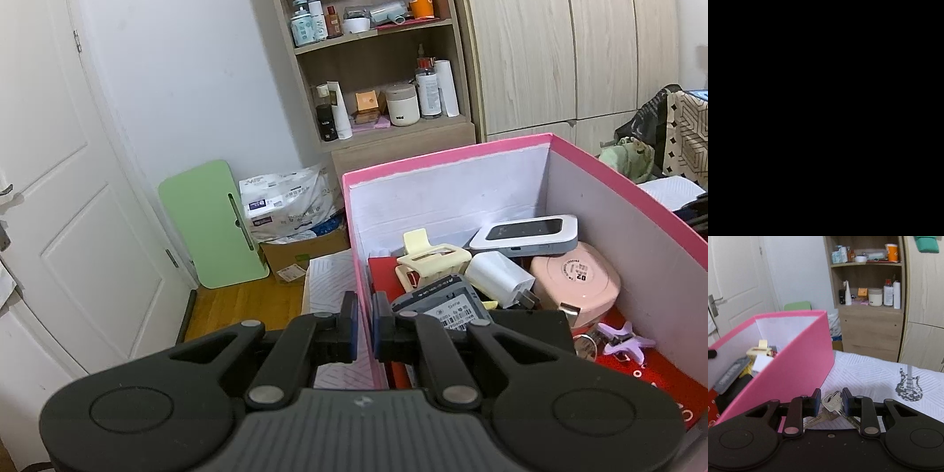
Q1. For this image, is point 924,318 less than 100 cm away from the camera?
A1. yes

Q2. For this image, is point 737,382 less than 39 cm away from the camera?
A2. yes

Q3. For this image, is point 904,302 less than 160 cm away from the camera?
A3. yes

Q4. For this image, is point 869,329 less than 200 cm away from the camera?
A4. yes

